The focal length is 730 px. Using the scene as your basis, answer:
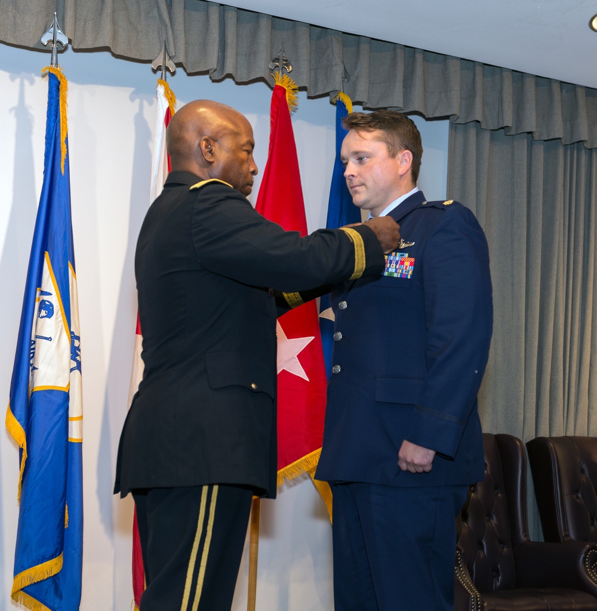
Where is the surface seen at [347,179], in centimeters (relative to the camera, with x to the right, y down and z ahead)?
(15, -39, 226)

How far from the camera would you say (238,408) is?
1.62 meters

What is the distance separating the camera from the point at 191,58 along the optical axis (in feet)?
10.5

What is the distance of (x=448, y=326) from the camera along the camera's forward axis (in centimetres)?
189

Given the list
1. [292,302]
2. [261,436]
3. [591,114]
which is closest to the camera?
[261,436]

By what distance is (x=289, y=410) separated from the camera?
3068mm

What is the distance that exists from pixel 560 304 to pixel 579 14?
1.48 m

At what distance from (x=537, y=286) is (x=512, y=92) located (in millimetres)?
1027

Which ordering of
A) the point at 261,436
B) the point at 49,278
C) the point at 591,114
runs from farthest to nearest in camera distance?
the point at 591,114 → the point at 49,278 → the point at 261,436

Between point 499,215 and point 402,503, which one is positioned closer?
point 402,503

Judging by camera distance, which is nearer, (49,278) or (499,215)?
(49,278)

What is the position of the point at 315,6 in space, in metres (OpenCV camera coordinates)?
(0.07, -1.32, 3.21)

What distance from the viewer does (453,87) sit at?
12.0ft

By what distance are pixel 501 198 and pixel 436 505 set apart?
2.36 metres

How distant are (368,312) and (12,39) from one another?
188cm

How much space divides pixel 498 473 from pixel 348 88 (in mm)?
1977

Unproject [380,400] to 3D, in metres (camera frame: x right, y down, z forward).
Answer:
(0.22, 0.26, 1.95)

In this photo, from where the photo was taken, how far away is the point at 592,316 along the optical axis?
4.07 meters

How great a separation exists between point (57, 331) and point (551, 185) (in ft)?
8.93

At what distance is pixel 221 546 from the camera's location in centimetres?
157

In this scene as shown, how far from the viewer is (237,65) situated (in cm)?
333

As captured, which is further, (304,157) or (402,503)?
(304,157)

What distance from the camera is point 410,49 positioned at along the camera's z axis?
3.67 m
